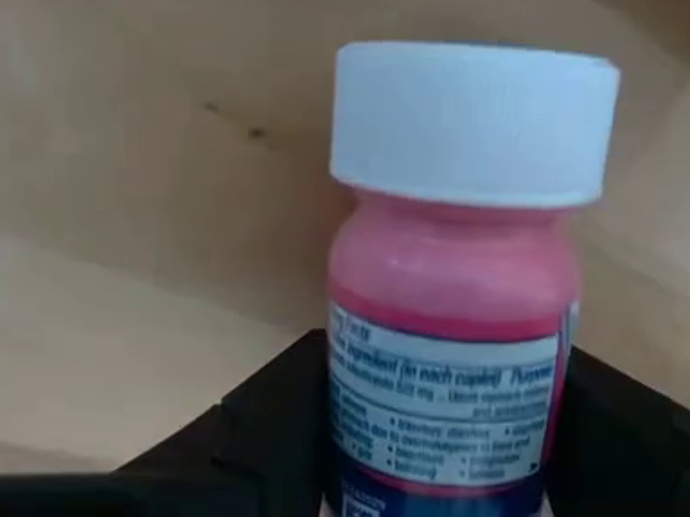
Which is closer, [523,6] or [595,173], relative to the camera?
[595,173]

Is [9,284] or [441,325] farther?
[9,284]

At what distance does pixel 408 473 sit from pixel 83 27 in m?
0.079

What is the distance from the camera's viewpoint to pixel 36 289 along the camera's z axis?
0.107m

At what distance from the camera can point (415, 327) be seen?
70mm

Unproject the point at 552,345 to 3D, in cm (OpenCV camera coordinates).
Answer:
(2.7, 1.1, 7.3)

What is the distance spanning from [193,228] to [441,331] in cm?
5.4

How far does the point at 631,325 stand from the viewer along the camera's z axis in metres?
0.129

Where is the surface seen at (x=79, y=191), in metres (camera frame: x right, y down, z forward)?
(-0.044, -0.011, 0.099)

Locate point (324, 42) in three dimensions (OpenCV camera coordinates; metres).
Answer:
(-0.003, -0.035, 0.093)

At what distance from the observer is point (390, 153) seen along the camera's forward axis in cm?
6.8

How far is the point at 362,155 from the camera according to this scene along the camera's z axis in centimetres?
7.1

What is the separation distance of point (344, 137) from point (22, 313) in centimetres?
7.2

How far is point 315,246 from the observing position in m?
0.110

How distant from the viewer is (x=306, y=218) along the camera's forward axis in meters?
0.107

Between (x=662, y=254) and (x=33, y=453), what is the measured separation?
13.8cm

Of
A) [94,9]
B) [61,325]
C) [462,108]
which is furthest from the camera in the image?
[61,325]

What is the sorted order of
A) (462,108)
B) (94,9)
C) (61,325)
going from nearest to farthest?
(462,108)
(94,9)
(61,325)

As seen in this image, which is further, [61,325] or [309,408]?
[61,325]

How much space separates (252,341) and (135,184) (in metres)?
0.038

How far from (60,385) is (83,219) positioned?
0.119ft

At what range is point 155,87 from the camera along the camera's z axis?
0.093 m

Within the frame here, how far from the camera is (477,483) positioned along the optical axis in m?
0.075
